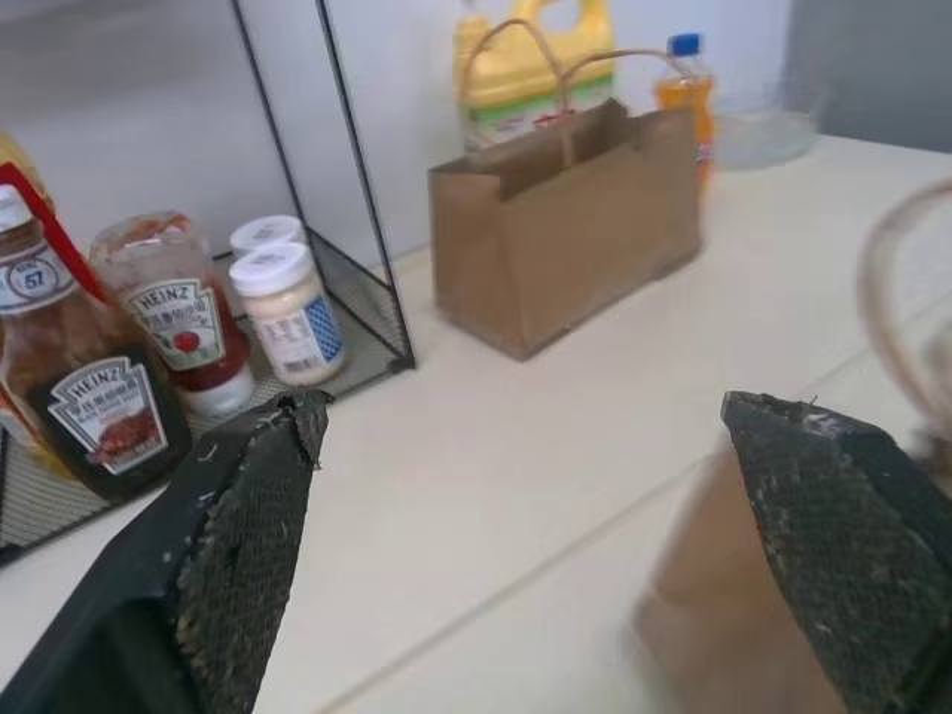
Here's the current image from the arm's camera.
With the camera unmoved, the horizontal direction the bottle must move in to be centred is left.
For the bottle versus the brown paper bag at (554, 222) in the camera frame, the vertical direction is up.
